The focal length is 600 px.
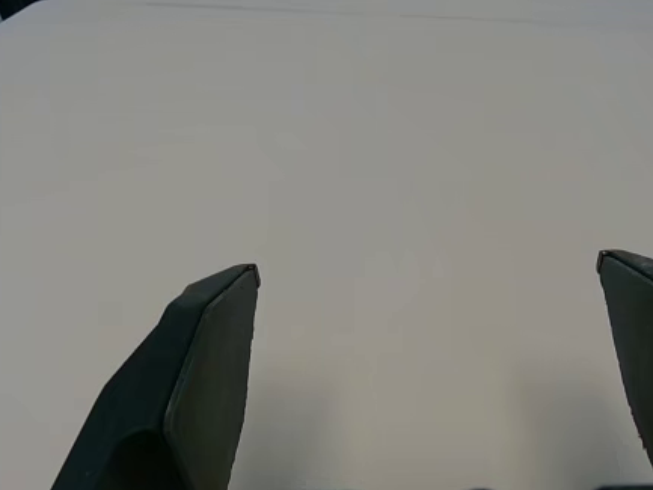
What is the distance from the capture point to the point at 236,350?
0.110 meters

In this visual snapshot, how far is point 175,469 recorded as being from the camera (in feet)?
0.264

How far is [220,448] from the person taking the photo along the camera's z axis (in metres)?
0.097

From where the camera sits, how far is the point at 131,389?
0.083m

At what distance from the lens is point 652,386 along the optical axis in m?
0.092

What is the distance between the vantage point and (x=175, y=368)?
8.6cm
